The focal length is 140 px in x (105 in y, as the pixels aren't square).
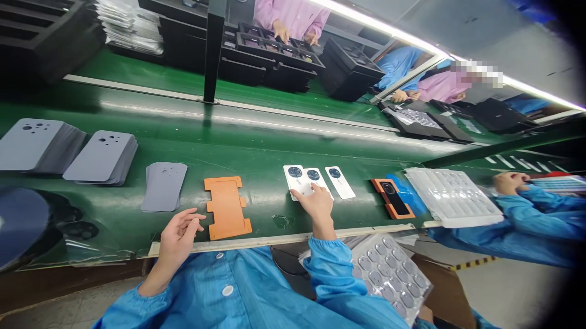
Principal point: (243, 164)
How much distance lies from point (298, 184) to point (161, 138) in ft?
1.682

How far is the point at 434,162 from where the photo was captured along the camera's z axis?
93.0 cm

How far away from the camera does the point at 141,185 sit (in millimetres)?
381

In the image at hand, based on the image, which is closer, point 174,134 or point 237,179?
point 237,179

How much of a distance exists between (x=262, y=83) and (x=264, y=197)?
32.85 inches

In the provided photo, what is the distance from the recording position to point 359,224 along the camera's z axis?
20.06 inches

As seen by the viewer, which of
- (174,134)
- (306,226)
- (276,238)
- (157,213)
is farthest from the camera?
(174,134)

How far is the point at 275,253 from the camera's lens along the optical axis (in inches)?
40.28

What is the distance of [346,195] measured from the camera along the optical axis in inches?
21.53

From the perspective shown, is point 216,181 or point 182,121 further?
point 182,121

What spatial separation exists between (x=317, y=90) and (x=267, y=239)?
109.4cm

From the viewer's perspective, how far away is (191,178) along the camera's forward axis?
422 millimetres

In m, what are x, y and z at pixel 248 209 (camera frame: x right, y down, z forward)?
(0.016, 0.176, 0.419)

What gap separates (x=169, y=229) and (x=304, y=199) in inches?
14.04

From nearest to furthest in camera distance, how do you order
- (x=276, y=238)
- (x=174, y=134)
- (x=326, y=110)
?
(x=276, y=238) → (x=174, y=134) → (x=326, y=110)

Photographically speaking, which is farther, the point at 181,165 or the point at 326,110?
the point at 326,110

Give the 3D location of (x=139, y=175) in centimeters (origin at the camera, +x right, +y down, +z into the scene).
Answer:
(-28.2, 4.0, 39.0)

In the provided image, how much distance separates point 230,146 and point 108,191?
1.219ft

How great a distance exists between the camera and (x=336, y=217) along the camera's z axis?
48.4 cm

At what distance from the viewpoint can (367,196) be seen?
581 mm

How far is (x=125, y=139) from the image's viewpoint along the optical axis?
35.5cm

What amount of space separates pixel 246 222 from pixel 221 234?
0.234 ft

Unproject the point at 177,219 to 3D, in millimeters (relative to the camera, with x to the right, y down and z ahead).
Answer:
(-143, 159, 308)
